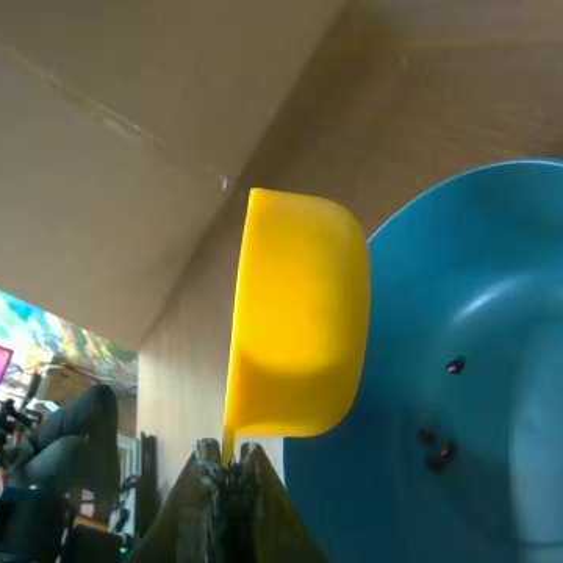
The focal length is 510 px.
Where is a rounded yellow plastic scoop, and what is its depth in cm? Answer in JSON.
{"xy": [301, 299], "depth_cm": 10.3}
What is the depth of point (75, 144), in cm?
90.1
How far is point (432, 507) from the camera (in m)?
0.221
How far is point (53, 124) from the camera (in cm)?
88.3
